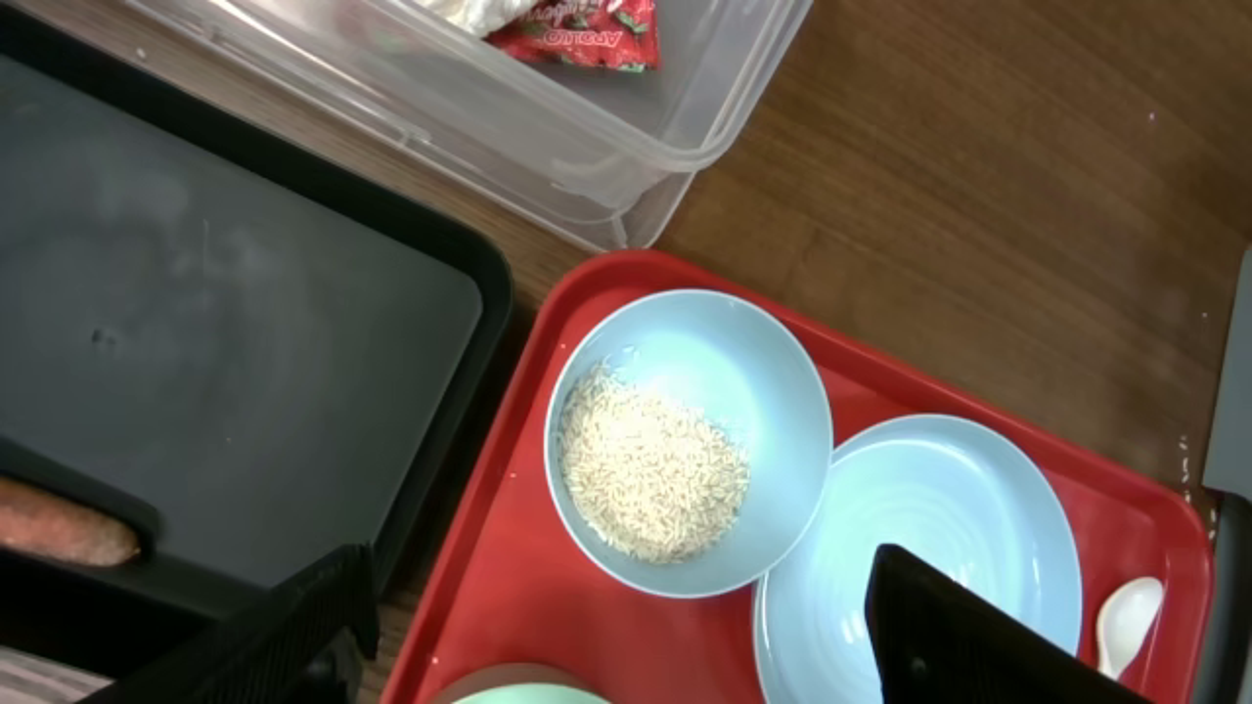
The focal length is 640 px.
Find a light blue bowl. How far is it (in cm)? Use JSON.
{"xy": [697, 343], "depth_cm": 28.6}
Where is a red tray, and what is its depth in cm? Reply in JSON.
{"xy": [523, 605], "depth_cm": 27.2}
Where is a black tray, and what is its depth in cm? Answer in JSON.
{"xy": [132, 607], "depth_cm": 23.4}
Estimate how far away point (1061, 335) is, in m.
0.355
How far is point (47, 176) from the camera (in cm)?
23.6
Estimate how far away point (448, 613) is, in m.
0.264
